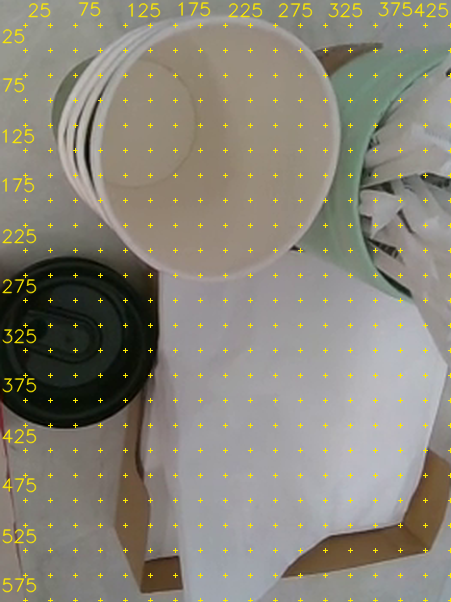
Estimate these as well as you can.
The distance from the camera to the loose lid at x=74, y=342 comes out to 37 cm.
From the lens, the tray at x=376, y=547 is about 48 cm away.
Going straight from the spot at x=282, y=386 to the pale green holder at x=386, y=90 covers 21 cm.
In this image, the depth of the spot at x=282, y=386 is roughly 41 cm.
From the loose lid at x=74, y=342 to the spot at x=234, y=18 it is 21 cm.
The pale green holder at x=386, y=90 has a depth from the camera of 24 cm.
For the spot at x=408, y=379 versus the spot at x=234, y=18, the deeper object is the spot at x=408, y=379.
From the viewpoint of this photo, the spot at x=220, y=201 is 28 cm away.
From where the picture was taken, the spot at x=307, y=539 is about 45 cm away.
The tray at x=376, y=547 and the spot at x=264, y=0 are 36 cm apart.
